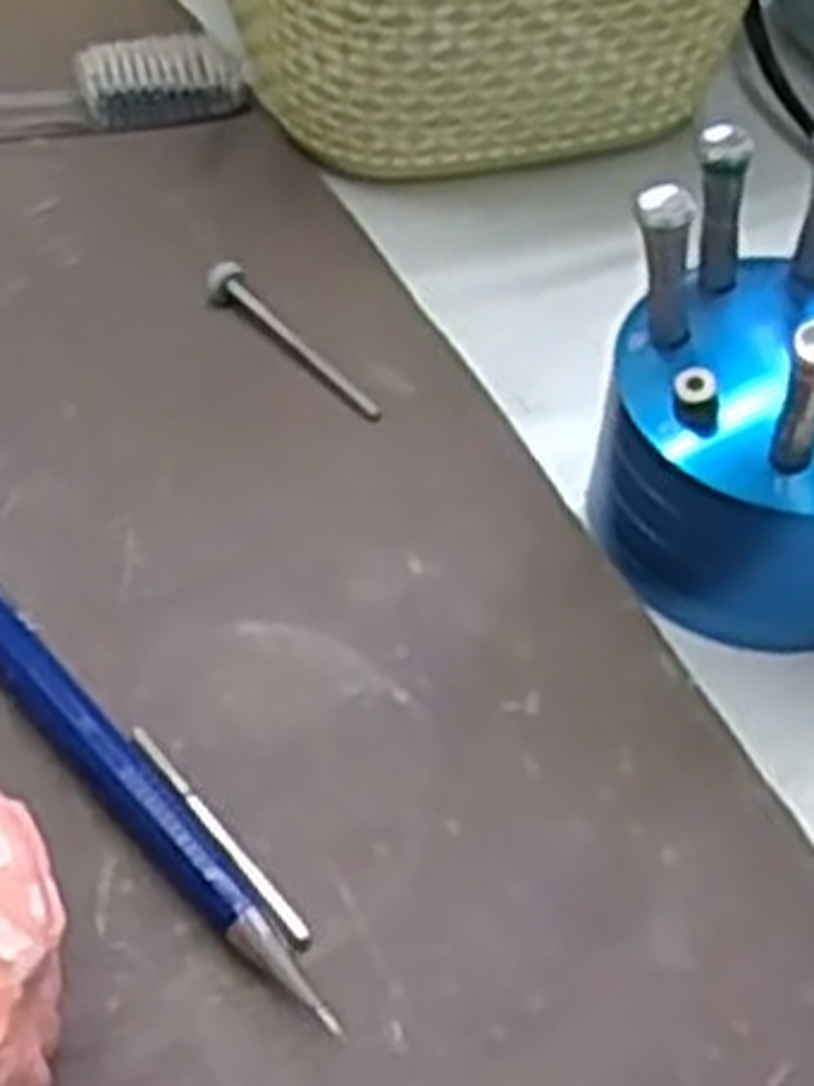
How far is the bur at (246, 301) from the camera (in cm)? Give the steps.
Opposite edges: (216, 263), (372, 422)
Physical size ≈ 4.3 cm
Size in the image = sqrt((372 - 216)^2 + (422 - 263)^2) = 223 px
Focal length ≈ 1750 px
Depth = focal length * physical size / size in the image = 1750 * 4.3 / 223 = 33.7 cm
